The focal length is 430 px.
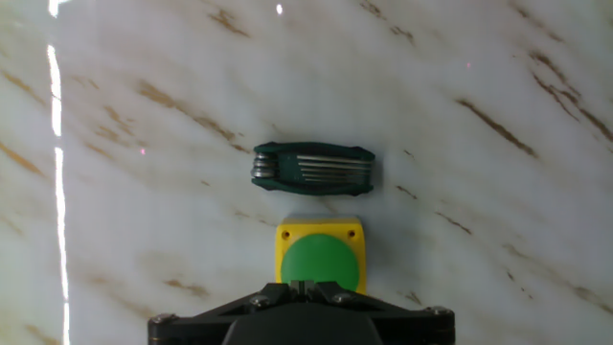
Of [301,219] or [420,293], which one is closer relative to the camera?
[301,219]

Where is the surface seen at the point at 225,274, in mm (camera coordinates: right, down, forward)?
(-81, 102, 419)

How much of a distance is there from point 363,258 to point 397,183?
0.092 meters

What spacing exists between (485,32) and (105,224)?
402 millimetres

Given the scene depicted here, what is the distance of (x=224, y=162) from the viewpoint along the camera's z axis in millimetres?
414

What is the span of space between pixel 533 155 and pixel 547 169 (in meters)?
0.018

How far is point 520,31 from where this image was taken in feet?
1.308

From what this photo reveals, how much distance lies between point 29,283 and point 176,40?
27.8 centimetres

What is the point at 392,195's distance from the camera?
1.345ft

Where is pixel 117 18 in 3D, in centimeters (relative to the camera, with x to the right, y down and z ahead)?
(-18.2, -14.2, 41.1)

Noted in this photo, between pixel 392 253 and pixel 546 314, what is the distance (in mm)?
155

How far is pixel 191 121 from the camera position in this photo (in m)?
0.414

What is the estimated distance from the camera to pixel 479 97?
0.403 metres

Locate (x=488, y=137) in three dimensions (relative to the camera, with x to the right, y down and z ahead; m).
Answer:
(0.167, -0.029, 0.404)

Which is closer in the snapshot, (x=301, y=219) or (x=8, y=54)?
(x=301, y=219)

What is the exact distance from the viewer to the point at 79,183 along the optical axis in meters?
0.420

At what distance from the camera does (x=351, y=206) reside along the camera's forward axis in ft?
1.352

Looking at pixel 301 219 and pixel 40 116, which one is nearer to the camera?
pixel 301 219

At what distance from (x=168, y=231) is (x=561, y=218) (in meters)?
0.372

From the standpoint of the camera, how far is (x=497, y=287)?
0.410 m

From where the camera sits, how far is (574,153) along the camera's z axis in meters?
0.402
